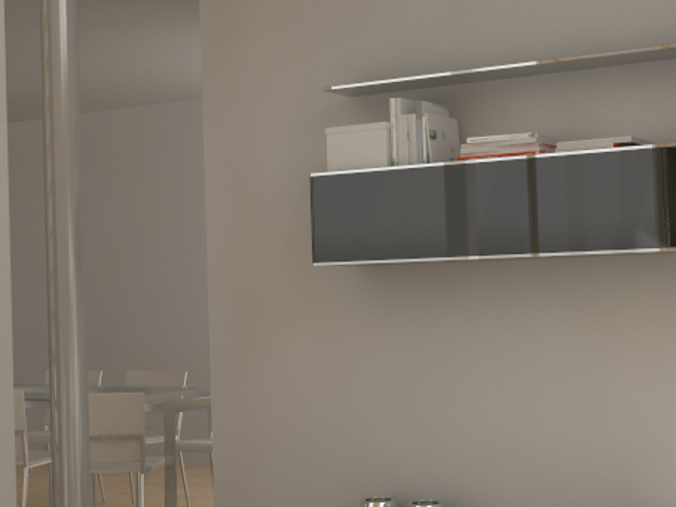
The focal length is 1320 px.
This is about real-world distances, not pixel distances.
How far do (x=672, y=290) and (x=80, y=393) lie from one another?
1.89m

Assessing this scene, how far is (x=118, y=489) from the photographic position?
8.59 m

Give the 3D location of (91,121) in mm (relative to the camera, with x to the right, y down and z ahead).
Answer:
(-1924, -1032, 10222)

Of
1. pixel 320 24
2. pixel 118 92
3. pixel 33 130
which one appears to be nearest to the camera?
pixel 320 24

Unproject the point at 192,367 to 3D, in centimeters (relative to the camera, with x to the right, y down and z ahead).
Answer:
(-108, 85, 972)

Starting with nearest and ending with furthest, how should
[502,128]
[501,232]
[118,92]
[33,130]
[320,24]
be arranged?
[501,232] < [502,128] < [320,24] < [118,92] < [33,130]

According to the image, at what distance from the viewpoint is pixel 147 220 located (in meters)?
9.93

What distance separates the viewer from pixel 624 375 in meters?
4.18

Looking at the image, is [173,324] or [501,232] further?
[173,324]

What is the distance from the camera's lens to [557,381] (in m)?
4.29

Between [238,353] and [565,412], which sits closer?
[565,412]

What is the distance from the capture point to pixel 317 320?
15.6ft

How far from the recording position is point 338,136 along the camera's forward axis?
4.38 m

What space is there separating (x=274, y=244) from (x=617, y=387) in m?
1.37

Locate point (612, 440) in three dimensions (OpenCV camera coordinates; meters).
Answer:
(0.87, 0.59, 4.20)

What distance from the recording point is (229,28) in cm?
495

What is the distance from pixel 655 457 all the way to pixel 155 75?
5260 millimetres

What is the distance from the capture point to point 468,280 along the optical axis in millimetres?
4450

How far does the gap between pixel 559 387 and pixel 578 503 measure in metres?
0.37

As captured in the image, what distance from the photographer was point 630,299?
417cm

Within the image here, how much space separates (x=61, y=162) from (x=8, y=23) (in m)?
2.88

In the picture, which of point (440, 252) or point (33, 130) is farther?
point (33, 130)

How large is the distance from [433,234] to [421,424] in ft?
2.41
